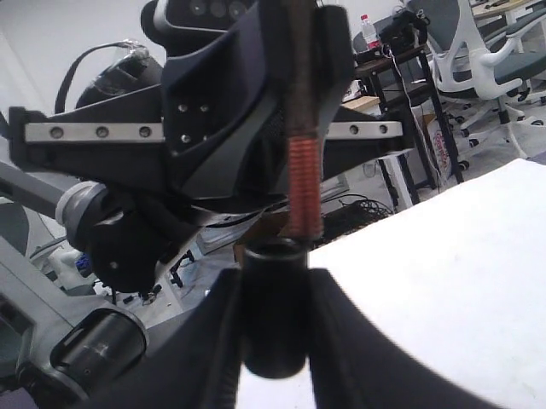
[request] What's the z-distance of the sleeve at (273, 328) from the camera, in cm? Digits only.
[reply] 10.7
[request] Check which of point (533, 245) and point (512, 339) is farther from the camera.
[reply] point (533, 245)
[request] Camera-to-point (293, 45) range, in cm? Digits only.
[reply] 10.1
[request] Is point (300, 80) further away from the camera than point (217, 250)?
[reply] nope
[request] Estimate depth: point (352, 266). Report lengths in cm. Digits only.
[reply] 63.3
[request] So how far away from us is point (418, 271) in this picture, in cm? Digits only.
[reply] 55.6
